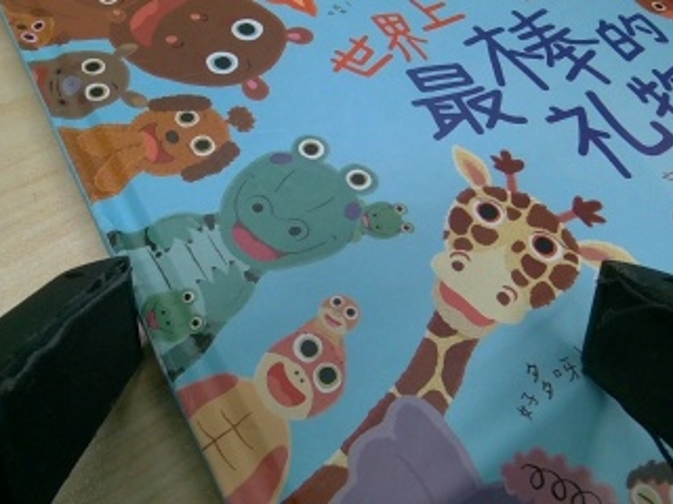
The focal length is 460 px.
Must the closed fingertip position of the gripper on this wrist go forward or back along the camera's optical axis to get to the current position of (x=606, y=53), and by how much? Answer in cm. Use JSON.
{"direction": "forward", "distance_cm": 3.4}

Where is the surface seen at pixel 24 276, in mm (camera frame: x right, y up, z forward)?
(-69, -5, 98)

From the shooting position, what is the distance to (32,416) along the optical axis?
52 millimetres

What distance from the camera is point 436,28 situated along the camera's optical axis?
0.472ft

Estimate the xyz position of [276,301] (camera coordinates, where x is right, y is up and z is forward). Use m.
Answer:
(-0.012, -0.010, 0.094)

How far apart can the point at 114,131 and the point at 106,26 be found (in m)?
0.036

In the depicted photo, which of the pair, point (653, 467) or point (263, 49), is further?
point (263, 49)

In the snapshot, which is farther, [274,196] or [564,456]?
[274,196]

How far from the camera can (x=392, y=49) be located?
13.6 cm

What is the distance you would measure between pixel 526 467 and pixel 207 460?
2.27 inches

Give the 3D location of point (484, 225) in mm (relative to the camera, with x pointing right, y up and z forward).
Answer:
(34, 6, 105)

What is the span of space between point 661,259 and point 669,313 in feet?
0.152

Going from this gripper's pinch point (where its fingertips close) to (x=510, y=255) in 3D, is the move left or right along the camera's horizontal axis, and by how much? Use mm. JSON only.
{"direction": "right", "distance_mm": 34}

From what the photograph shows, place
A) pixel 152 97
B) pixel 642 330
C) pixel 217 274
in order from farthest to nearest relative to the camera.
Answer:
pixel 152 97, pixel 217 274, pixel 642 330

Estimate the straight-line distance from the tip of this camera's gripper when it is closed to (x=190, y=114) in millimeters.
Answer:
60

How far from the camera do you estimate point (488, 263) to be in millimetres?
103

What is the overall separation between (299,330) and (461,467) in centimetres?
3.9

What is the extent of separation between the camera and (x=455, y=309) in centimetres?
9.7

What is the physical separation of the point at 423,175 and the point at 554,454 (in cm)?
6.1

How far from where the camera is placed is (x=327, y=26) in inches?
5.25

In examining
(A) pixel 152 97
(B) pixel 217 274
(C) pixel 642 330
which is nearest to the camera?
(C) pixel 642 330

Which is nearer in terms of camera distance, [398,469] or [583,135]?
[398,469]

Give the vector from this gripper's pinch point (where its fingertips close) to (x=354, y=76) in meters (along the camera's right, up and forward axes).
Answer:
(-0.001, 0.054, 0.006)

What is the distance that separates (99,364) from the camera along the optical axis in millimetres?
67

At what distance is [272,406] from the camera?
3.30 inches

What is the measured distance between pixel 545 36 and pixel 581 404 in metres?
0.118

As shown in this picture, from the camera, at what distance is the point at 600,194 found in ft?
0.357
